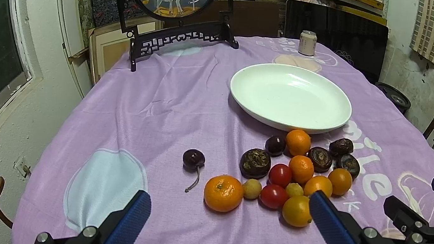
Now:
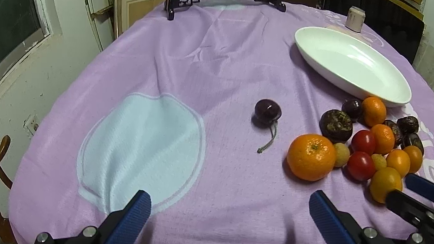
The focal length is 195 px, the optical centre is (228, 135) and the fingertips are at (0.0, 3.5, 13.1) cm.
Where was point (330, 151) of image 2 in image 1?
[234, 188]
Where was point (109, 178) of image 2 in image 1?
[84, 214]
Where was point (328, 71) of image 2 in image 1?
[254, 113]
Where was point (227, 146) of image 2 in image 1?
[163, 189]
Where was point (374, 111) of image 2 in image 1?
[295, 144]
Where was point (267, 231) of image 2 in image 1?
out of view
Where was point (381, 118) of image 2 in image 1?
[304, 148]
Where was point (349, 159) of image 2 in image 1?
[261, 192]
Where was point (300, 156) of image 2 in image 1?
[208, 195]
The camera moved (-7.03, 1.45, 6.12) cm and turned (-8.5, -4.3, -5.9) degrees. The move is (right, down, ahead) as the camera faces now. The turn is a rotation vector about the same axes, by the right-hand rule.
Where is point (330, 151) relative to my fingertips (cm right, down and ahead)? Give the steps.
Same point in image 1: (234, 188)
Lens distortion: too large to triangulate
Depth by eye ~ 15.5 cm
Right of the camera ~ 9.0 cm
Down from the camera ~ 1.3 cm
From the fingertips = (right, down, depth) - fingertips = (9.0, 1.3, 15.5) - (0.0, 3.5, 13.1) = (9.0, -2.2, 2.4) cm
Would closing now pinch that exact spot? no
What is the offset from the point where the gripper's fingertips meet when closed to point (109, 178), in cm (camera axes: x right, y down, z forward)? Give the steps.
Same point in image 1: (84, 214)
Lens distortion: too large to triangulate
Depth by eye ~ 14.2 cm
Right of the camera ~ -10.4 cm
Down from the camera ~ 3.7 cm
From the fingertips = (right, down, depth) - fingertips = (-10.4, 3.7, 14.2) - (0.0, 3.5, 13.1) = (-10.4, 0.2, 1.1) cm
Would closing now pinch that exact spot? no
